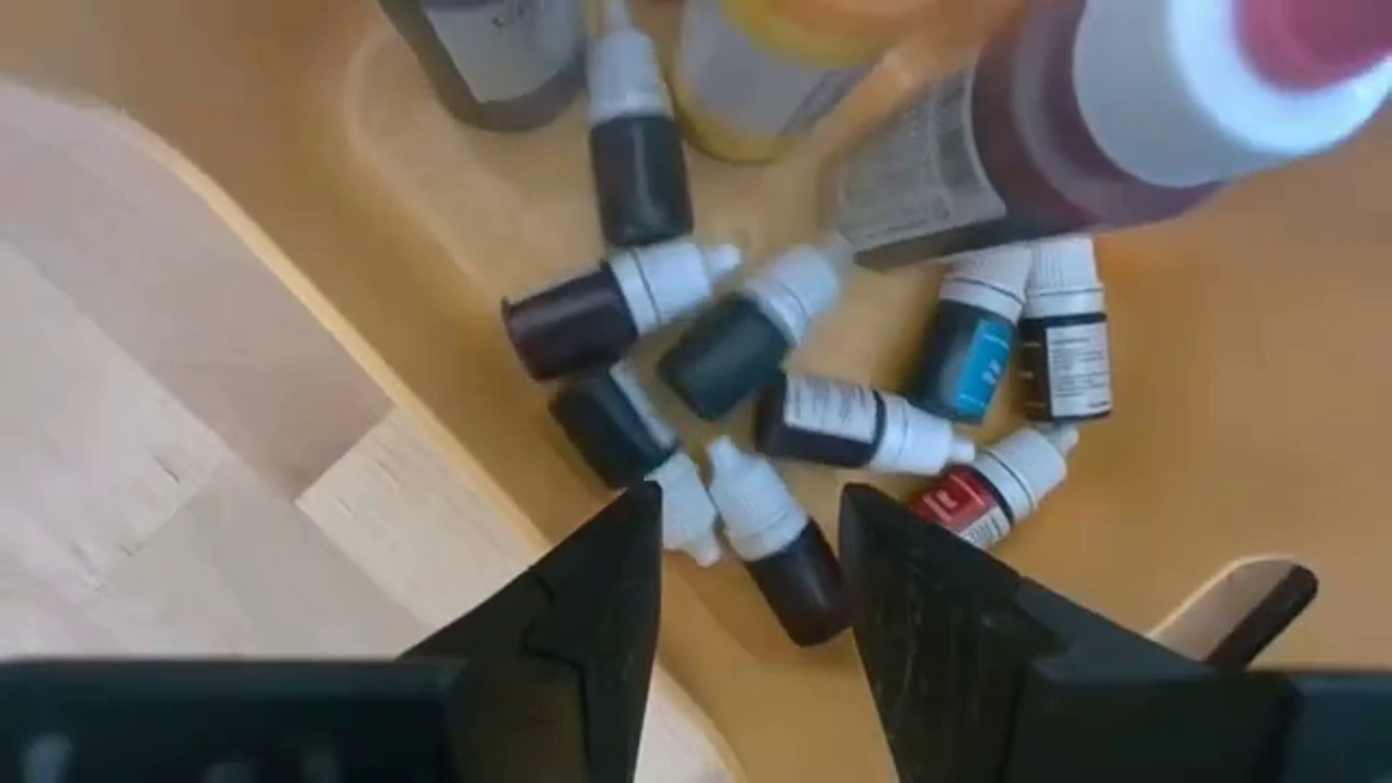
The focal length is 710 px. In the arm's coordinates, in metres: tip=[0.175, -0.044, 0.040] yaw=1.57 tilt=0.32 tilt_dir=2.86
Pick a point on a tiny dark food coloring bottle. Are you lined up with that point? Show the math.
Tiny dark food coloring bottle: pixel (829, 423)
Going straight down, the gripper lands at: (730, 468)
Gap right in the picture ≈ 0.020 m
Gap up in the picture ≈ 0.010 m
Picture right, in the arm's axes = (cos(yaw), sin(yaw)) = (cos(1.57), sin(1.57)) = (0.001, 1.000)
Picture up, in the arm's axes = (-sin(yaw), cos(yaw)) = (-1.000, 0.001)
Move = gap right · picture right + gap up · picture up = 0.020 · (0.001, 1.000) + 0.010 · (-1.000, 0.001) = (-0.010, 0.020) m
Target = tip + move = (0.175, -0.044) + (-0.010, 0.020) = (0.165, -0.024) m
Length of the move = √((-0.010)² + 0.020²) = 0.022 m
Lined up (within 0.02 m)? 0.022 ≥ 0.02, so no
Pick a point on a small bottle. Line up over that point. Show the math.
Small bottle: pixel (577, 325)
Going straight down, the gripper lands at: (730, 468)
Gap right in the picture ≈ -0.031 m
Gap up in the picture ≈ 0.029 m
Picture right, in the arm's axes = (cos(yaw), sin(yaw)) = (cos(1.57), sin(1.57)) = (0.001, 1.000)
Picture up, in the arm's axes = (-sin(yaw), cos(yaw)) = (-1.000, 0.001)
Move = gap right · picture right + gap up · picture up = -0.031 · (0.001, 1.000) + 0.029 · (-1.000, 0.001) = (-0.029, -0.031) m
Target = tip + move = (0.175, -0.044) + (-0.029, -0.031) = (0.146, -0.075) m
Length of the move = √((-0.029)² + (-0.031)²) = 0.042 m
Lined up before the move (within 0.02 m)? 0.042 ≥ 0.02, so no
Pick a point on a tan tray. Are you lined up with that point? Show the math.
Tan tray: pixel (414, 216)
Going straight down, the gripper lands at: (730, 468)
Gap right in the picture ≈ -0.067 m
Gap up in the picture ≈ 0.053 m
Picture right, in the arm's axes = (cos(yaw), sin(yaw)) = (cos(1.57), sin(1.57)) = (0.001, 1.000)
Picture up, in the arm's axes = (-sin(yaw), cos(yaw)) = (-1.000, 0.001)
Move = gap right · picture right + gap up · picture up = -0.067 · (0.001, 1.000) + 0.053 · (-1.000, 0.001) = (-0.053, -0.067) m
Target = tip + move = (0.175, -0.044) + (-0.053, -0.067) = (0.122, -0.111) m
Length of the move = √((-0.053)² + (-0.067)²) = 0.085 m
Lined up (within 0.02 m)? 0.085 ≥ 0.02, so no
